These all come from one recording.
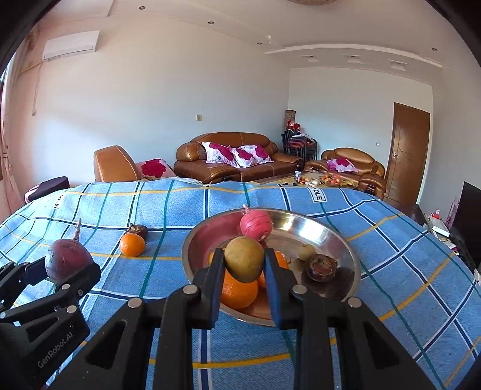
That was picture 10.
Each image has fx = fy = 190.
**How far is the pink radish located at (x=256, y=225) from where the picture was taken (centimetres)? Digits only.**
27.9

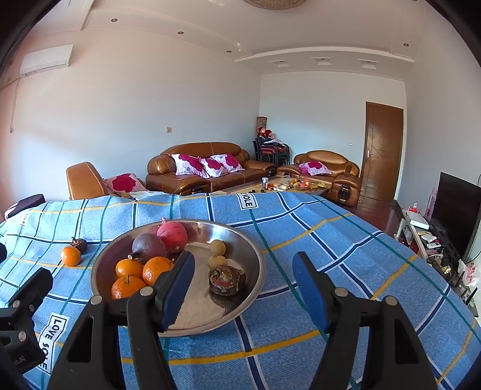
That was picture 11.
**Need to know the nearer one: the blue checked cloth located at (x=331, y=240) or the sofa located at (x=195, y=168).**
blue checked cloth

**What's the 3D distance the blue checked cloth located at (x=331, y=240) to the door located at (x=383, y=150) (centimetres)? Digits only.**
408.0

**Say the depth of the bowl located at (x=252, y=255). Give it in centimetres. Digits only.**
25.0

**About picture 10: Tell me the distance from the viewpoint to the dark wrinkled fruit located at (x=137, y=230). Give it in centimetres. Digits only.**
27.3

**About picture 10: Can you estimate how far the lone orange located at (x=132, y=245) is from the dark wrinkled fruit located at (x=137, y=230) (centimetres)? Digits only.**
4.7

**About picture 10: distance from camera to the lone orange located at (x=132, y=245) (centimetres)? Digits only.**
23.2

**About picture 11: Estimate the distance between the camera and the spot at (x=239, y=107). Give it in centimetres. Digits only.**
368.7

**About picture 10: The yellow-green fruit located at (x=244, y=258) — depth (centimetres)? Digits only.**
10.5

